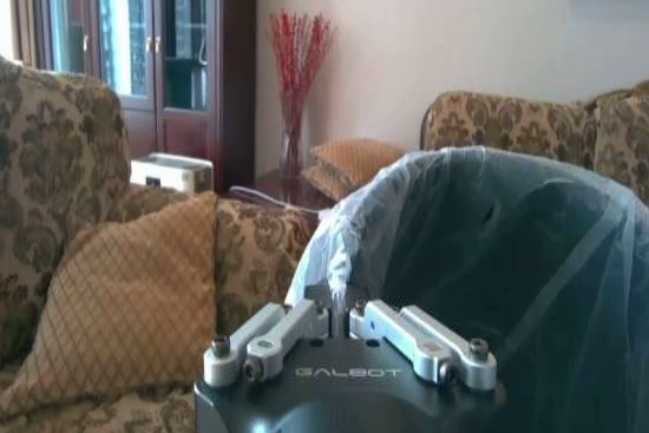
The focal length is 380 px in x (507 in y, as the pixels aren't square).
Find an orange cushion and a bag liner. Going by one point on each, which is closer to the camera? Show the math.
Orange cushion: pixel (124, 293), depth ≈ 92.7 cm
Bag liner: pixel (341, 245), depth ≈ 22.0 cm
Comparison: 22.0 < 92.7
Closer to the camera: bag liner
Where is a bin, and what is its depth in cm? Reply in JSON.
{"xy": [524, 283], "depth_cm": 28.0}
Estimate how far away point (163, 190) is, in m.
1.290
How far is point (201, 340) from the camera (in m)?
0.894
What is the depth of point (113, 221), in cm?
118.9
